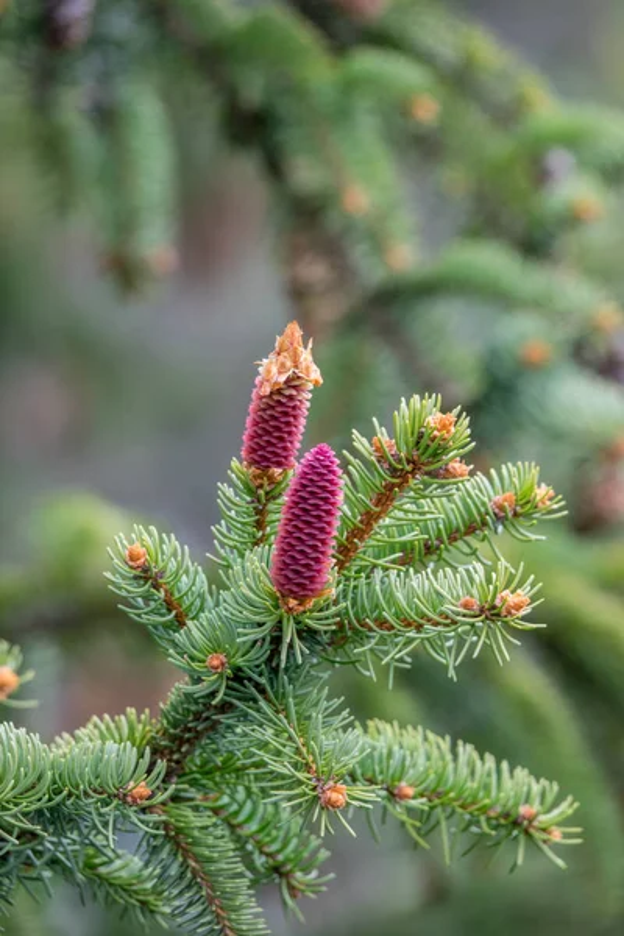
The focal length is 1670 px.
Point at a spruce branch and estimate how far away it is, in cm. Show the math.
Location: (462, 791)
Edges: (364, 755), (577, 840)
Apparent size = √((577 − 364)² + (840 − 755)²) = 229 px
Real size ≈ 6.2 cm
Depth = focal length × real size / apparent size = 1670 × 6.2 / 229 = 45.2 cm
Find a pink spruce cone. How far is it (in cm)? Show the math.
Location: (308, 529)
Edges: (294, 610), (323, 445)
Apparent size = √((323 − 294)² + (610 − 445)²) = 168 px
Real size ≈ 4.1 cm
Depth = focal length × real size / apparent size = 1670 × 4.1 / 168 = 40.8 cm
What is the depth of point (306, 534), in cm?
40.4
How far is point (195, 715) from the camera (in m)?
0.433
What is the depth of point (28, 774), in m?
0.419
